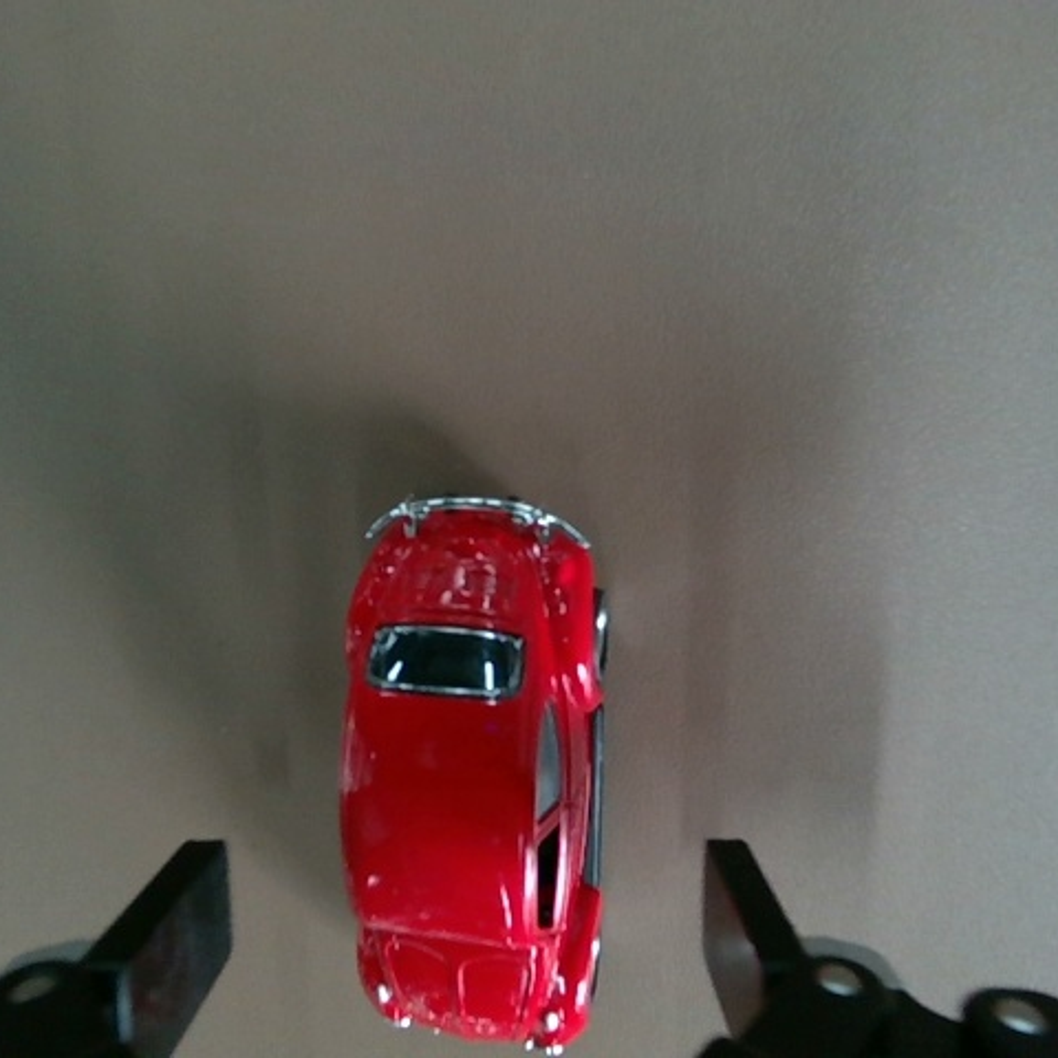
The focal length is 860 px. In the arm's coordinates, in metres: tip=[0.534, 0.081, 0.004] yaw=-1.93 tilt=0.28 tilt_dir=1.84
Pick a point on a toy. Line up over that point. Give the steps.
Toy: pixel (477, 618)
Spot straight below the gripper: (466, 861)
Error right in the picture ≈ 0.010 m
Error up in the picture ≈ 0.057 m
Picture right, in the arm's axes = (cos(yaw), sin(yaw)) = (cos(-1.93), sin(-1.93)) = (-0.352, -0.936)
Picture up, in the arm's axes = (-sin(yaw), cos(yaw)) = (0.936, -0.352)
Move = error right × picture right + error up × picture up = 0.010 × (-0.352, -0.936) + 0.057 × (0.936, -0.352) = (0.050, -0.029) m
Target = tip + move = (0.534, 0.081) + (0.050, -0.029) = (0.584, 0.052) m
Distance to move = √(0.050² + (-0.029)²) = 0.058 m
Lined up before the move (within 0.02 m)? 0.058 ≥ 0.02, so no
